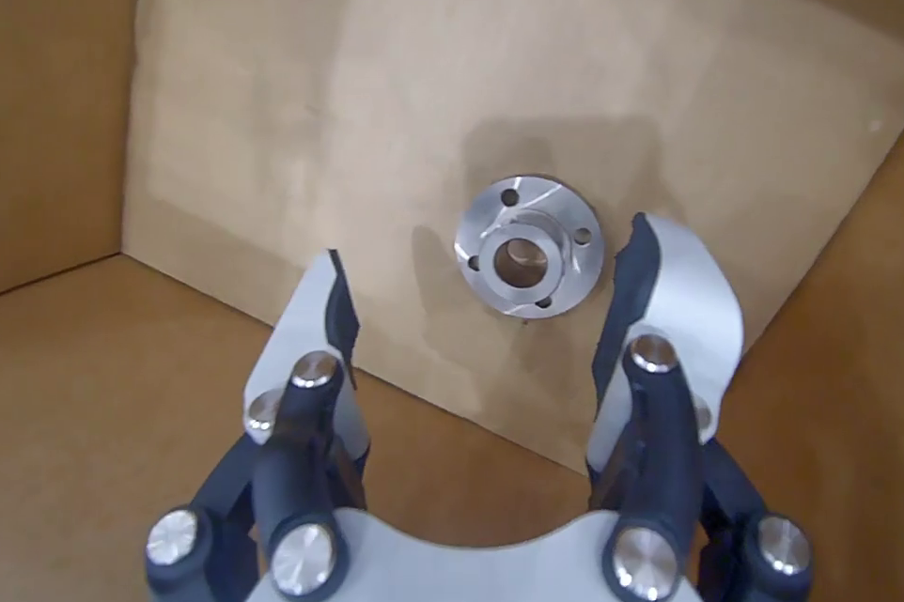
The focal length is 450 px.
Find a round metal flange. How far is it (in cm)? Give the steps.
Pixel: (528, 256)
Opposite edges: (479, 196), (582, 299)
Size in pixels = sqrt((582 - 479)^2 + (299 - 196)^2) = 146 px
Real size: about 5.5 cm
Depth = focal length * real size / size in pixels = 450 * 5.5 / 146 = 17.0 cm
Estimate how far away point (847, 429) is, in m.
0.113
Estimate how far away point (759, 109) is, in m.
0.145
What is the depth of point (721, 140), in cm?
15.1
